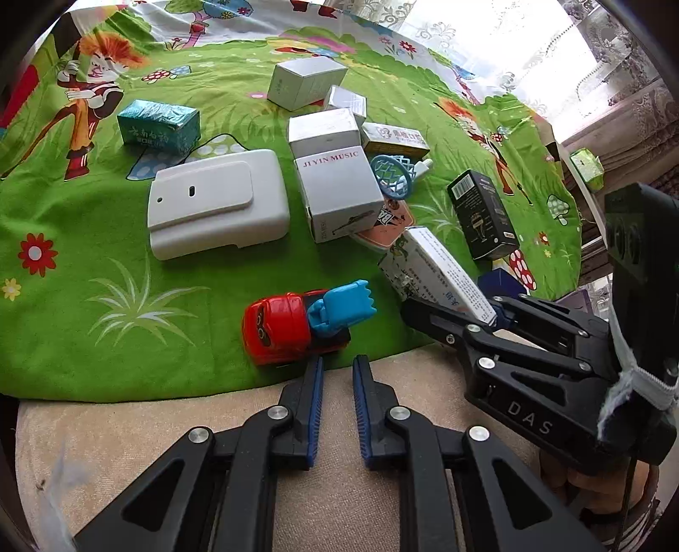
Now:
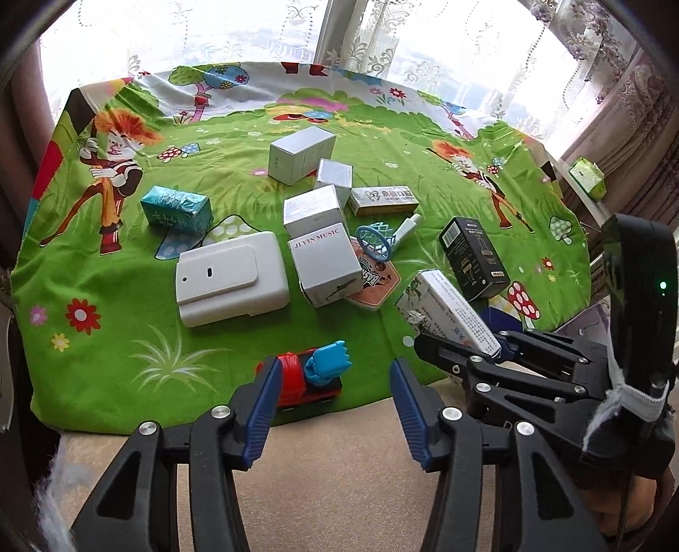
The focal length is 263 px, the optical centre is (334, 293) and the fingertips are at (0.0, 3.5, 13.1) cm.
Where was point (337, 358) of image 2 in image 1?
[357, 303]
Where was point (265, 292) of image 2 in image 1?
[260, 217]
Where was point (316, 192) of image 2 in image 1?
[329, 113]
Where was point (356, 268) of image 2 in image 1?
[377, 198]
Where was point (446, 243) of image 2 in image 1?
[456, 196]
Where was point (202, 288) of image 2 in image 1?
[180, 210]
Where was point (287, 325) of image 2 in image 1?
[281, 261]
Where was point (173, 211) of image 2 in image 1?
[154, 124]
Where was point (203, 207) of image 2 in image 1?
[190, 119]
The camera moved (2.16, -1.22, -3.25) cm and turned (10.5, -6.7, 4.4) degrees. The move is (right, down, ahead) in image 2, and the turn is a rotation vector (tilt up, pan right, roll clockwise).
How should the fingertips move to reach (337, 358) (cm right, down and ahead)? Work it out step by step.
Match in image 1: (357, 303)
Lens distortion: small
With the camera's turn undone = (357, 303) rotated by (-10.5, 6.7, -4.4) degrees = (392, 350)
Disparity in x = 392 - 337 = 55 px
Pixels from centre = 392 - 334 = 58 px
Depth = (focal length * move right - pixels from centre * move ahead) / disparity = (263 * 2.16 - 58 * (-3.25)) / 55 = (568.08 - (-188.5)) / 55 = 756.58 / 55 = 13.8 cm
Right of the camera = (x - centre x) * depth / focal length = (337 - 334) * 13.8 / 263 = 0.2 cm
Down from the camera = (y - centre y) * depth / focal length = (358 - 293) * 13.8 / 263 = 3.4 cm
From the fingertips = (right, down, depth) - fingertips = (0.2, 3.4, 13.8) - (0.0, 3.5, 13.1) = (0.2, -0.1, 0.7) cm
If I closed now, would that point be between the fingertips? maybe
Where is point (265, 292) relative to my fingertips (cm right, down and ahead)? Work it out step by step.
Match in image 1: (260, 217)
Lens distortion: too large to triangulate
Depth ≈ 17.4 cm
Right of the camera = (x - centre x) * depth / focal length = (265 - 334) * 17.4 / 263 = -4.6 cm
Down from the camera = (y - centre y) * depth / focal length = (292 - 293) * 17.4 / 263 = -0.1 cm
From the fingertips = (right, down, depth) - fingertips = (-4.6, -0.1, 17.4) - (0.0, 3.5, 13.1) = (-4.6, -3.6, 4.3) cm
If I closed now, would that point be between the fingertips? no
